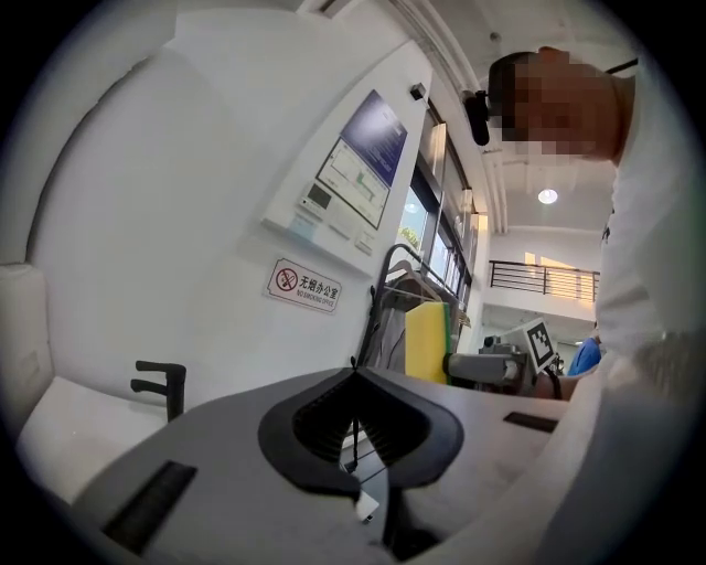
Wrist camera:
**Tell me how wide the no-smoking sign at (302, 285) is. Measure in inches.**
approximately 4.5 inches

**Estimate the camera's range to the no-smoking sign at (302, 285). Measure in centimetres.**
approximately 50.3 centimetres

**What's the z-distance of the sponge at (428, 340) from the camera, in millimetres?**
approximately 176 millimetres

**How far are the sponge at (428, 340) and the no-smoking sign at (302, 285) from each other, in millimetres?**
approximately 412 millimetres

